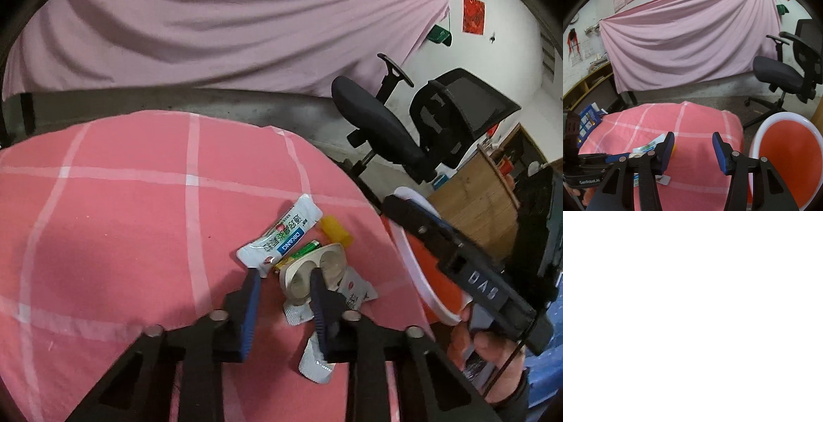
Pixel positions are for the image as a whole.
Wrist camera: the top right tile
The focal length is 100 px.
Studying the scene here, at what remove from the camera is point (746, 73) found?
2.817ft

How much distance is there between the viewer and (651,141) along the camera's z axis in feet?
0.58

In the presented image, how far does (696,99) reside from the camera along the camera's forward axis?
112.0 cm

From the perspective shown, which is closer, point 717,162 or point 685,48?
point 717,162

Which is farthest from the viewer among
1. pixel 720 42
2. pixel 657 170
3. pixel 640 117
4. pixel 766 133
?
pixel 720 42

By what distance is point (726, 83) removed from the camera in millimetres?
973

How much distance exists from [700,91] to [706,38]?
0.58 m

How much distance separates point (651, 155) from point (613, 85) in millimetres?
1540

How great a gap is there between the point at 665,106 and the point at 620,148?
0.529 ft

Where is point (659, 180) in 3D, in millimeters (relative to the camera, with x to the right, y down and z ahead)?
(-46, 103, 110)

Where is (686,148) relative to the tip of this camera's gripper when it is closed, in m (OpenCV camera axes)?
(-0.011, 0.032, 0.032)

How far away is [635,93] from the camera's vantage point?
1176 millimetres

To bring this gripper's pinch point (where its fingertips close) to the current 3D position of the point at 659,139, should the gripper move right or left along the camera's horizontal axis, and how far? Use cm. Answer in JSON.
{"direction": "left", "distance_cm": 6.3}

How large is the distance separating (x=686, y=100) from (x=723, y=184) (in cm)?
106.2

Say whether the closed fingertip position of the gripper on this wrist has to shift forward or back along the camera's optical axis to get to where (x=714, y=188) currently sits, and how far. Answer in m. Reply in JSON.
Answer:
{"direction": "back", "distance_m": 0.030}

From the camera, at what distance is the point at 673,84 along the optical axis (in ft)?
3.11

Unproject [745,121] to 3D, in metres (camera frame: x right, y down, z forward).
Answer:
(0.464, 0.116, 0.776)

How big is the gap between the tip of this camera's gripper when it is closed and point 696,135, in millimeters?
54

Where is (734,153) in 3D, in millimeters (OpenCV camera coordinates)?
(36, 38, 72)

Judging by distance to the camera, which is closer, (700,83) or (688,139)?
(688,139)

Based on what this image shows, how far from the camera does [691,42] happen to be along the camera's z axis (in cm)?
70.7

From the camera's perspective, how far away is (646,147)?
16.7 cm

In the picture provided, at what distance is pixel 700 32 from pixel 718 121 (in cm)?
77.6

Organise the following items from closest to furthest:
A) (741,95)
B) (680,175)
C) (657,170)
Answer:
(657,170), (680,175), (741,95)

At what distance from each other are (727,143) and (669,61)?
891 millimetres

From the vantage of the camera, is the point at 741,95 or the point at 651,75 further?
the point at 741,95

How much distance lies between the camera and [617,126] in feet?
0.75
